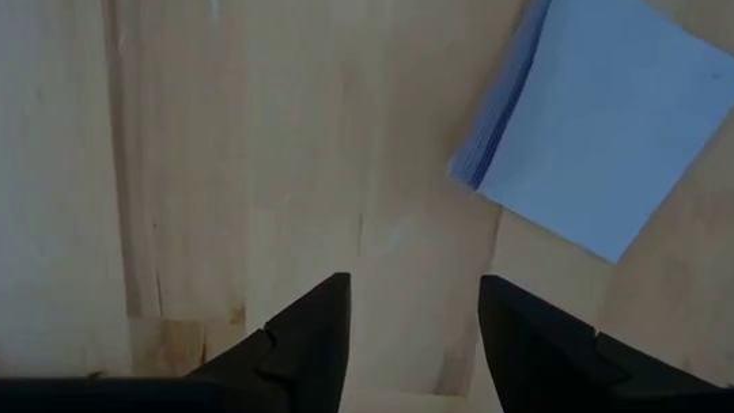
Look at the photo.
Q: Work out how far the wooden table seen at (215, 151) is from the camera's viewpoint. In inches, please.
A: 6.1 in.
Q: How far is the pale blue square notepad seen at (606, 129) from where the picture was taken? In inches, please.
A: 5.9 in.
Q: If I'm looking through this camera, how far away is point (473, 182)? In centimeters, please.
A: 15.2 cm.
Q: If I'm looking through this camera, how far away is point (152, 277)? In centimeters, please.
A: 16.9 cm.
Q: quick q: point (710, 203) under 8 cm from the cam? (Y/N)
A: N.
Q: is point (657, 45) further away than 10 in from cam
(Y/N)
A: N.
